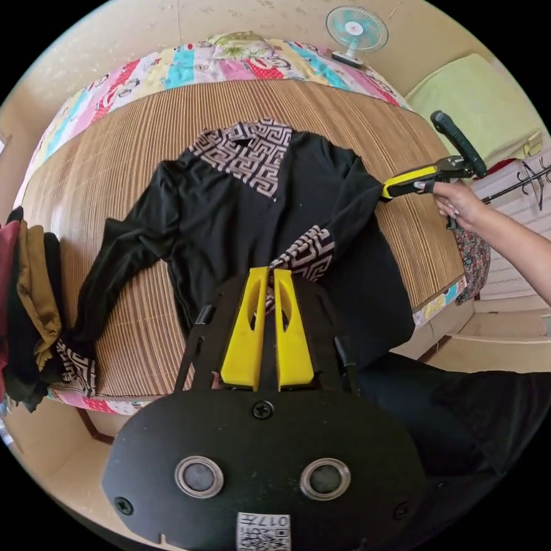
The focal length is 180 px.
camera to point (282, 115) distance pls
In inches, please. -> 15.4
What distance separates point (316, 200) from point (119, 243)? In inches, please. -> 16.0
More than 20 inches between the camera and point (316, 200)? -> No
